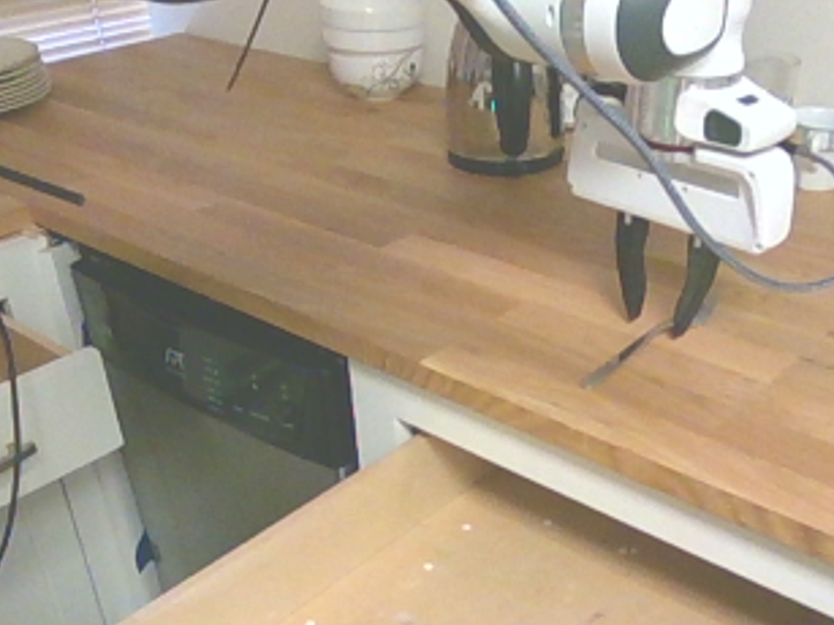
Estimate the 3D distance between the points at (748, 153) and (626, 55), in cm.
13.5
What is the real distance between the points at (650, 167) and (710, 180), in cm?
5.7
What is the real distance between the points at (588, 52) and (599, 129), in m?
0.162
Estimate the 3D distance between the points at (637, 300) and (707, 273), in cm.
8.3
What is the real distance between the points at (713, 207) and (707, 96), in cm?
8.5
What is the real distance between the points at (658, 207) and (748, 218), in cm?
8.3
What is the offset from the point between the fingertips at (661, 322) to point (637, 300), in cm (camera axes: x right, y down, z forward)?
-2.0, -2.0, 0.7
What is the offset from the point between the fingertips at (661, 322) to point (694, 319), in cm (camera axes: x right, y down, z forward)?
2.2, 0.0, -3.2
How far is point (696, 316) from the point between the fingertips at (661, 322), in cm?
3.9
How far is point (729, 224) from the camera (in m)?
0.808
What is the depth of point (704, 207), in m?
0.818
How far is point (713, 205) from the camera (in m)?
0.812
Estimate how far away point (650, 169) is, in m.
0.845
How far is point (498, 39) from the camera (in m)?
0.753
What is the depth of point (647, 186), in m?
0.850
